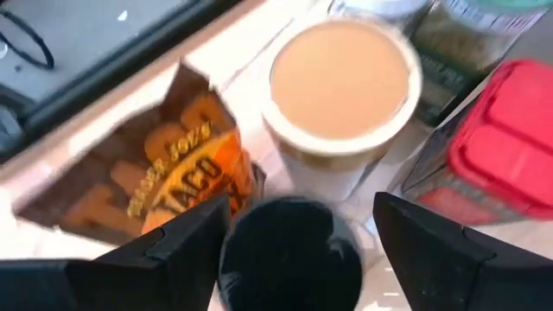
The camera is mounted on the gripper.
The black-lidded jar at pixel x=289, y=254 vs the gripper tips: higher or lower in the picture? In the picture, the black-lidded jar at pixel x=289, y=254 appears lower than the gripper tips.
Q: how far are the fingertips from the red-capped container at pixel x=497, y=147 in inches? 3 in from the fingertips.
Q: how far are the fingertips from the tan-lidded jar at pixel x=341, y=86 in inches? 2 in from the fingertips.
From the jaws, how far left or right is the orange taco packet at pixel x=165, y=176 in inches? 2 in left, roughly.
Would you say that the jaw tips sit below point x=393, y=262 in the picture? No.
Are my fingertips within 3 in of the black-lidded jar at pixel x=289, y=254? yes
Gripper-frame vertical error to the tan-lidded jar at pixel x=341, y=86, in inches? Move the gripper 2 in up.
